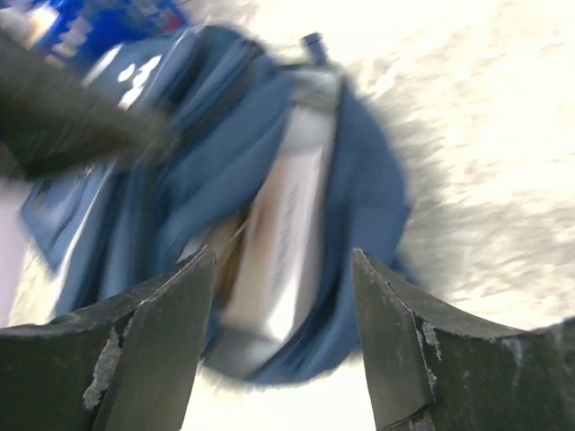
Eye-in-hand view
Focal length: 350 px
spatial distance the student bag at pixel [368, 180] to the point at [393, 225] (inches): 1.6
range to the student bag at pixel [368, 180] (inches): 11.0
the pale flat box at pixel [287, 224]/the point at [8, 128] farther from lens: pale flat box at pixel [287, 224]
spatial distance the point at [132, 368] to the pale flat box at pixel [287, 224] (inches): 7.1
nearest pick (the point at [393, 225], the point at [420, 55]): point at [393, 225]
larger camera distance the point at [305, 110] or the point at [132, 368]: point at [305, 110]
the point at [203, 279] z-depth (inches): 5.2
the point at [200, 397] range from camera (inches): 16.3
